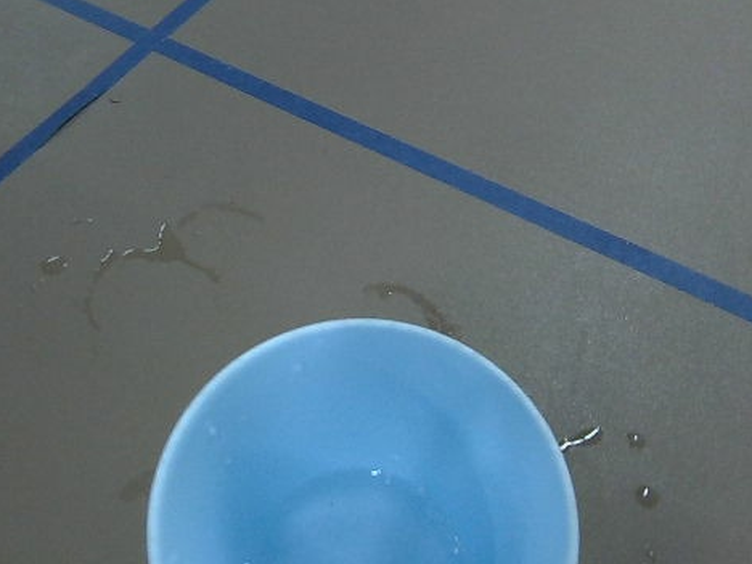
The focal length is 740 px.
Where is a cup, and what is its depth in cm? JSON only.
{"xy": [362, 524], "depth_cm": 20.5}
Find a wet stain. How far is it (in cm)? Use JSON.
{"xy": [434, 315], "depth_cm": 25.0}
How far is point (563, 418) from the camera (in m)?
0.229
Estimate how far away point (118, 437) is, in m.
0.231
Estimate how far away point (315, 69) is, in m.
0.315
